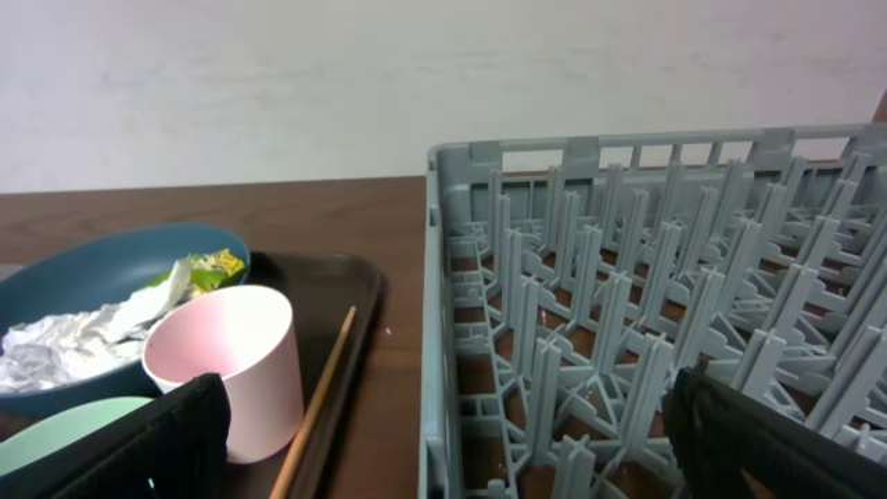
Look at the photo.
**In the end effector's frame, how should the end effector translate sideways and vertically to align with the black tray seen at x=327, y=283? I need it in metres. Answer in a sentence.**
The alignment correction needed for the black tray seen at x=327, y=283 in the tool frame is 0.105 m to the left and 0.131 m down.

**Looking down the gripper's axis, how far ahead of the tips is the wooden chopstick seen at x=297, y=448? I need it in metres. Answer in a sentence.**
The wooden chopstick seen at x=297, y=448 lies ahead of the gripper tips, along the gripper axis, by 0.120 m.

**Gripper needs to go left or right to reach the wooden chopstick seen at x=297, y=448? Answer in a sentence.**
The side of the gripper that the wooden chopstick seen at x=297, y=448 is on is the left.

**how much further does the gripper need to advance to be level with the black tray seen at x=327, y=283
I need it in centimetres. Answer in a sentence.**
Along the tool axis, the black tray seen at x=327, y=283 sits beyond the tool tip by 29.0 cm.

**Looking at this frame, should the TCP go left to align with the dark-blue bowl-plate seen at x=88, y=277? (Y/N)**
Y

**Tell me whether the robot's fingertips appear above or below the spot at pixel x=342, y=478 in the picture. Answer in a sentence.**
In the picture, the robot's fingertips are above the spot at pixel x=342, y=478.

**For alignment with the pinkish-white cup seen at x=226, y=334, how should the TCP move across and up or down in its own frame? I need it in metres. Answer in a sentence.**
To line the gripper up with the pinkish-white cup seen at x=226, y=334 in its own frame, it should move 0.131 m to the left and 0.091 m down.

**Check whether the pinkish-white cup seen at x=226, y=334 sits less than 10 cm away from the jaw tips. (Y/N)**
N

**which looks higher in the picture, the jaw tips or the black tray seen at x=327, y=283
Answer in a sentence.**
The black tray seen at x=327, y=283 is higher in the picture.

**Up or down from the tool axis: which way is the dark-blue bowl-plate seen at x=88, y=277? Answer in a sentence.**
In the gripper's frame, pointing straight at the dark-blue bowl-plate seen at x=88, y=277 requires the gripper to move down.

